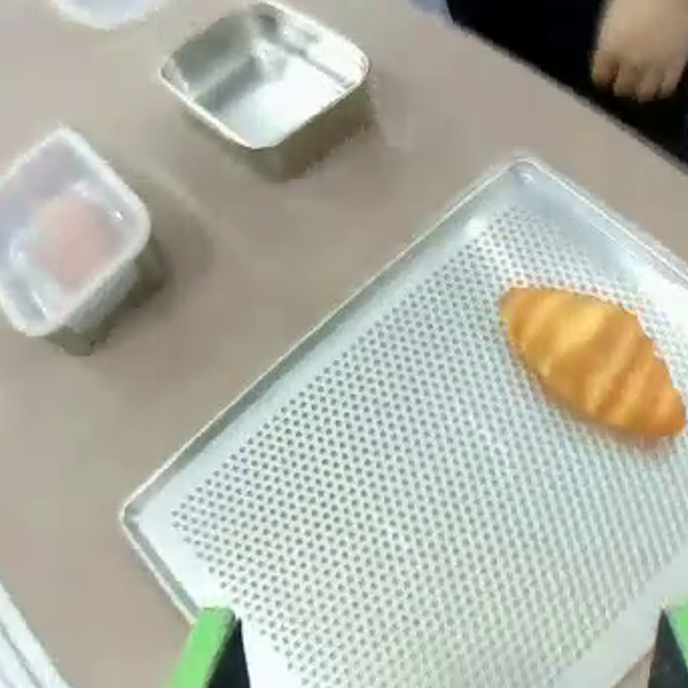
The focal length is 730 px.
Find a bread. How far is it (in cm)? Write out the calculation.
Location: (590, 363)
Edge pixels: (500, 308), (682, 406)
Size in the image = √((682 − 500)² + (406 − 308)²) = 207 px
True size ≈ 13.5 cm
Distance = focal length × true size / size in the image = 730 × 13.5 / 207 = 47.6 cm
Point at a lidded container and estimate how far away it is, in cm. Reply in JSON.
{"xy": [65, 242], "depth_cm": 56.7}
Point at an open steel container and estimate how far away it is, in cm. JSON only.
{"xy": [268, 85], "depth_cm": 60.9}
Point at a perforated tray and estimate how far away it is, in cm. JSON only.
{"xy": [407, 588], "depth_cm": 45.1}
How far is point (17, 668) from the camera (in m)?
0.58
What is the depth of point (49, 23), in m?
0.70
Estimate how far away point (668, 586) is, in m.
0.43
